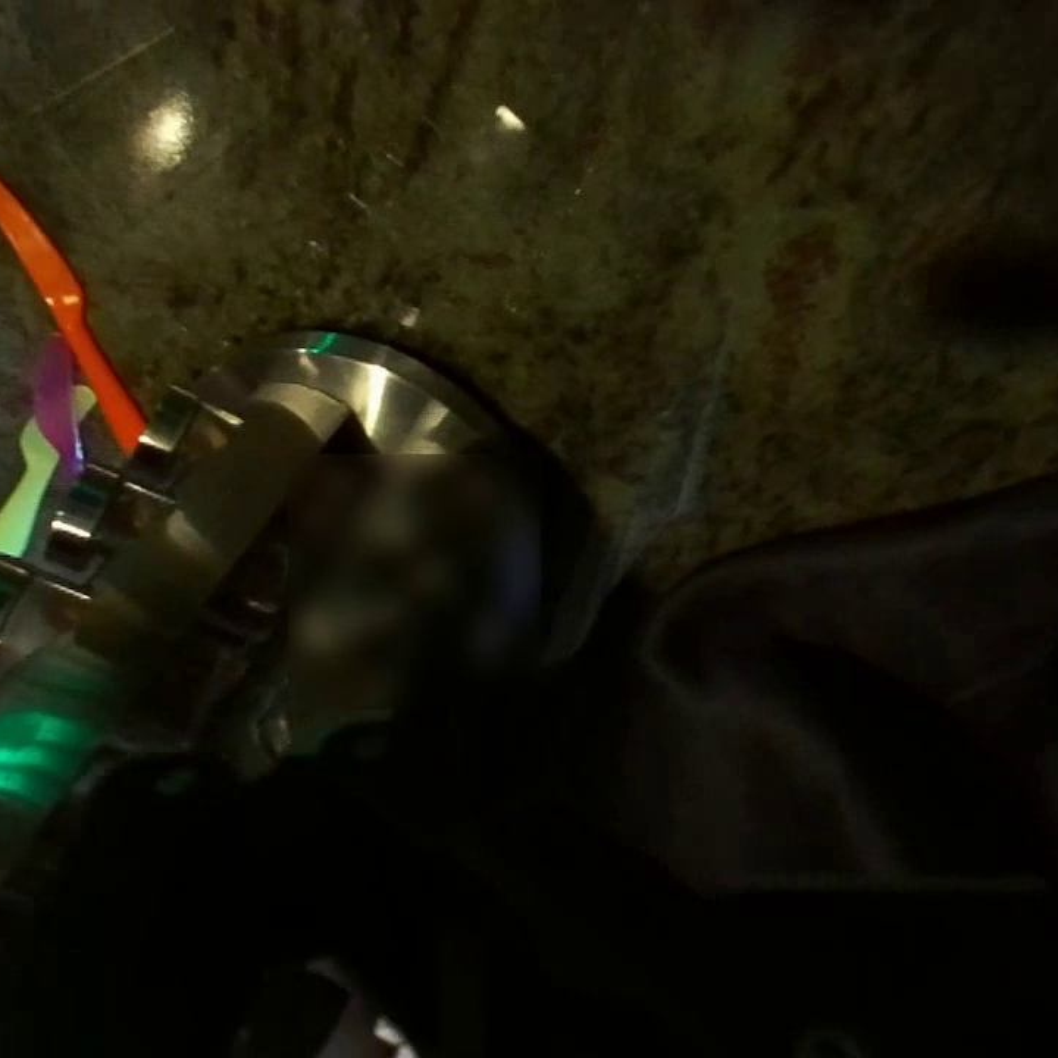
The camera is 15.3 inches above the countertop.
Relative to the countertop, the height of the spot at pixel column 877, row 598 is 0.6 inches.
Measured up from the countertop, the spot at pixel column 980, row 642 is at 0.9 inches.
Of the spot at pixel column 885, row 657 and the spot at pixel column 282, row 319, the spot at pixel column 885, row 657 is higher.
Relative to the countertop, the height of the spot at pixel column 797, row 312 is 0.0 inches.
